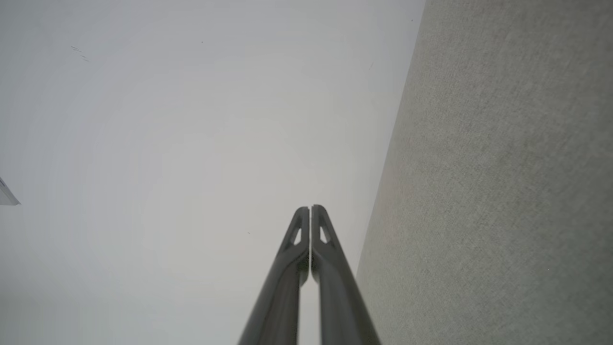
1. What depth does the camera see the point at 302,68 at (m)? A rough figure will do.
0.50
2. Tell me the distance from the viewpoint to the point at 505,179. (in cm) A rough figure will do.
16
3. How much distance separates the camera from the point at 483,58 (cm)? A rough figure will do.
18
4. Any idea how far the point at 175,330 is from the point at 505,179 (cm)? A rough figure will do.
107
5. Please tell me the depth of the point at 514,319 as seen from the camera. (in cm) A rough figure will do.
15
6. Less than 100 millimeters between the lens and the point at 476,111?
no
